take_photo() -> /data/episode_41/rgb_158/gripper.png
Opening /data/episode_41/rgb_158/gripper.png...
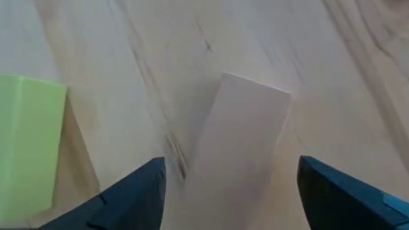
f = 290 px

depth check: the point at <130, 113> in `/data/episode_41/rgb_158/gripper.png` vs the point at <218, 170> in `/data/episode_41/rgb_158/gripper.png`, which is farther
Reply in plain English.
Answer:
Out of the point at <130, 113> in `/data/episode_41/rgb_158/gripper.png` and the point at <218, 170> in `/data/episode_41/rgb_158/gripper.png`, the one further from the camera is the point at <130, 113> in `/data/episode_41/rgb_158/gripper.png`.
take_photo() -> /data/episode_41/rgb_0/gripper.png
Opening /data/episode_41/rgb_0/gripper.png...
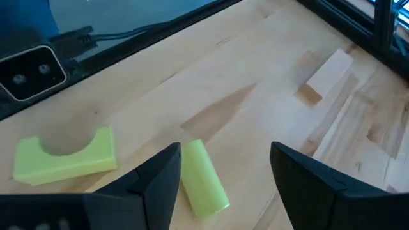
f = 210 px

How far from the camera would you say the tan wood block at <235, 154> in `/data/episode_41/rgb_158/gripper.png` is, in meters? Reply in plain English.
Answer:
The tan wood block at <235, 154> in `/data/episode_41/rgb_158/gripper.png` has a depth from the camera of 0.115 metres.
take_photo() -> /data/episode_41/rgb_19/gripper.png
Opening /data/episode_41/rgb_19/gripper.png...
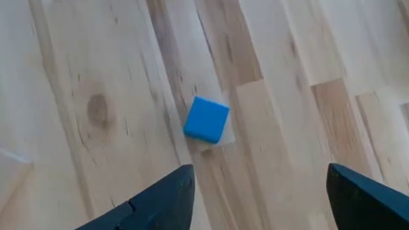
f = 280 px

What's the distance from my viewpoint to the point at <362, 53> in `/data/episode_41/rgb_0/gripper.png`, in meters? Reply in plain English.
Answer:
The distance between the lens and the point at <362, 53> in `/data/episode_41/rgb_0/gripper.png` is 0.367 metres.
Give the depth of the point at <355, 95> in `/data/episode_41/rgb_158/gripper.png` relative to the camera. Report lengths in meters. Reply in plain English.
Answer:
By my estimate, the point at <355, 95> in `/data/episode_41/rgb_158/gripper.png` is 0.119 metres from the camera.
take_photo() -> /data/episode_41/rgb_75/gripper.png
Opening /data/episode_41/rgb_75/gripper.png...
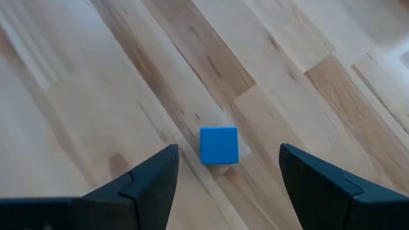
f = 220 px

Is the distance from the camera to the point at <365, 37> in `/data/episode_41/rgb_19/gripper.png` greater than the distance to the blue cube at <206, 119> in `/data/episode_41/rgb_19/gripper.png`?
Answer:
Yes
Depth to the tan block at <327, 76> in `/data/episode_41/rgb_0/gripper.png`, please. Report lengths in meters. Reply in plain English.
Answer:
The camera's distance to the tan block at <327, 76> in `/data/episode_41/rgb_0/gripper.png` comes out to 0.294 metres.
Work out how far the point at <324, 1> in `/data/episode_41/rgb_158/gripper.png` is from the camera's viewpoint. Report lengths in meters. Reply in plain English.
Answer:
The camera sees the point at <324, 1> in `/data/episode_41/rgb_158/gripper.png` at a depth of 0.124 metres.
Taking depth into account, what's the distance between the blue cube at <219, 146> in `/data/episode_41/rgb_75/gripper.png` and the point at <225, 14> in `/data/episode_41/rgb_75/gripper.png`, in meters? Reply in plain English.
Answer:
The direct distance between the blue cube at <219, 146> in `/data/episode_41/rgb_75/gripper.png` and the point at <225, 14> in `/data/episode_41/rgb_75/gripper.png` works out to 0.141 metres.
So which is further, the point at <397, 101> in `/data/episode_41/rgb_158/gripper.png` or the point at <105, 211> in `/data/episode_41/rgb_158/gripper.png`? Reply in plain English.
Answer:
Of the point at <397, 101> in `/data/episode_41/rgb_158/gripper.png` and the point at <105, 211> in `/data/episode_41/rgb_158/gripper.png`, the one with the larger depth is the point at <397, 101> in `/data/episode_41/rgb_158/gripper.png`.
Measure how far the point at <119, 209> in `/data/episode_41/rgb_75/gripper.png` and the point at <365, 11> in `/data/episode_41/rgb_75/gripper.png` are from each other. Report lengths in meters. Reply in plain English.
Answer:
The 3D distance between the point at <119, 209> in `/data/episode_41/rgb_75/gripper.png` and the point at <365, 11> in `/data/episode_41/rgb_75/gripper.png` comes to 0.289 metres.
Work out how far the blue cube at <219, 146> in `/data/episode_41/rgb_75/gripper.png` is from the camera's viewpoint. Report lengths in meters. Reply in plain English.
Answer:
The depth of the blue cube at <219, 146> in `/data/episode_41/rgb_75/gripper.png` is 0.175 metres.
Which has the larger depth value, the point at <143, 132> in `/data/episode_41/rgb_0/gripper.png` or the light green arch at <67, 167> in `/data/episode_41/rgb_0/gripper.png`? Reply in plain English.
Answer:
When the point at <143, 132> in `/data/episode_41/rgb_0/gripper.png` and the light green arch at <67, 167> in `/data/episode_41/rgb_0/gripper.png` are compared by camera distance, the farther is the point at <143, 132> in `/data/episode_41/rgb_0/gripper.png`.
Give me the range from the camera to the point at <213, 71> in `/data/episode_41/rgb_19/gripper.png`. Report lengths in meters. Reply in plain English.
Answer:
Relative to the camera, the point at <213, 71> in `/data/episode_41/rgb_19/gripper.png` sits at a depth of 0.274 metres.
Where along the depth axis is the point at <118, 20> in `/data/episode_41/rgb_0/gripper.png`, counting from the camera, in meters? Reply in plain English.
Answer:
The point at <118, 20> in `/data/episode_41/rgb_0/gripper.png` sits 0.260 metres from the camera.
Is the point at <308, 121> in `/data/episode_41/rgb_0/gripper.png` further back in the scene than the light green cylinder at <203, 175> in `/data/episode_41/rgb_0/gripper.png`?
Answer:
Yes
